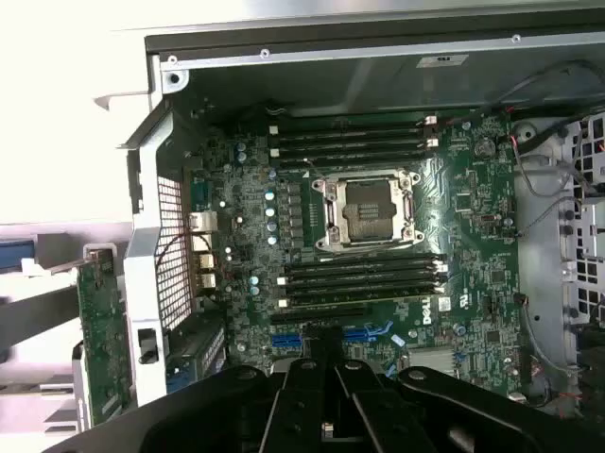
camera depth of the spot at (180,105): 0.23 metres.
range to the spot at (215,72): 0.21 metres.
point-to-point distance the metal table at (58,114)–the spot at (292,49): 0.29 metres.
